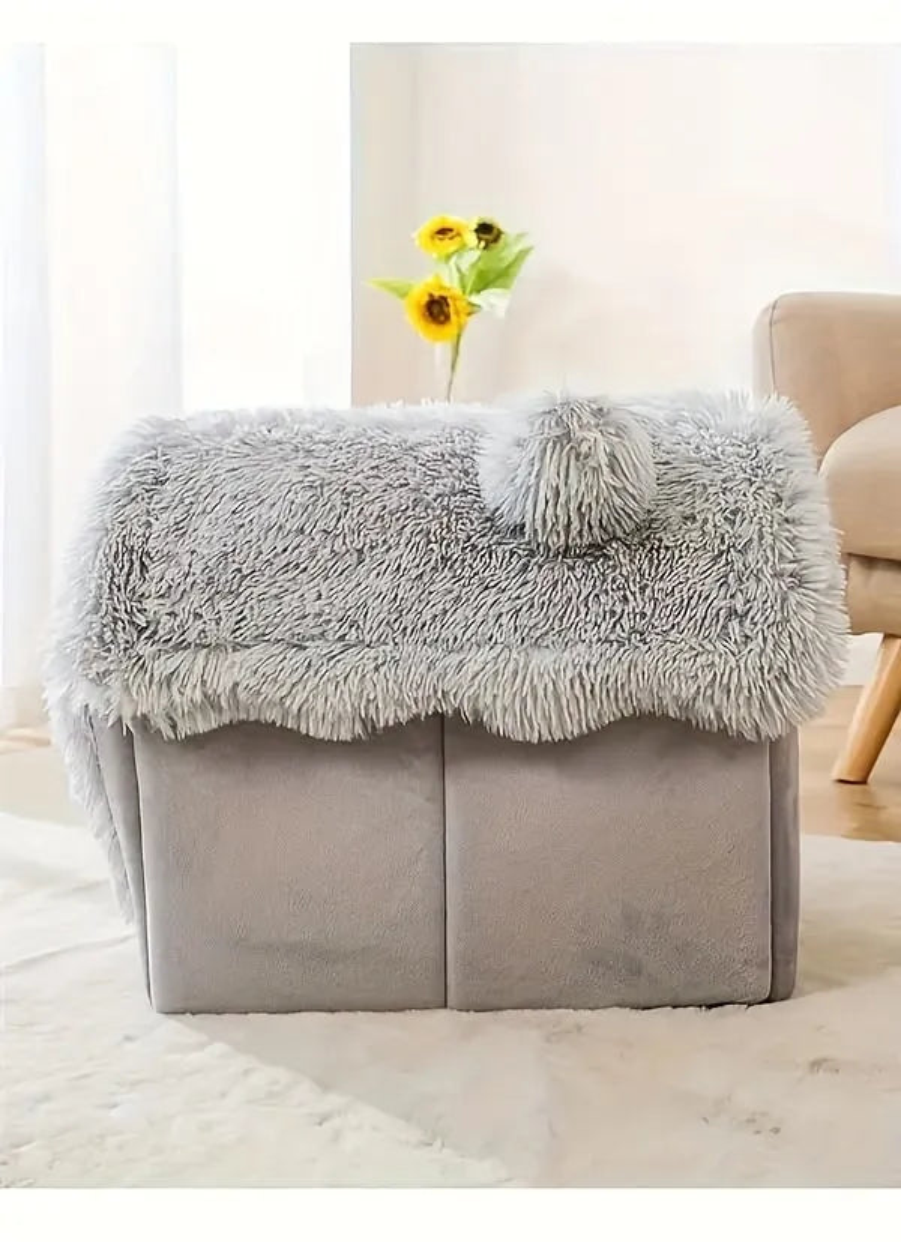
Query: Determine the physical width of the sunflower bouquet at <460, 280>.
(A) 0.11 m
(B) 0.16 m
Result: (B)
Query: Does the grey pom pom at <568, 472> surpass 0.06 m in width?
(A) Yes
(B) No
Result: (A)
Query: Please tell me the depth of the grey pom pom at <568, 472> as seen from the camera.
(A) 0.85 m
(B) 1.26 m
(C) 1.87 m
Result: (B)
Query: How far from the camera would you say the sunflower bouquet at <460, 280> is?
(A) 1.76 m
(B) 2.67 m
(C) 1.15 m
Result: (B)
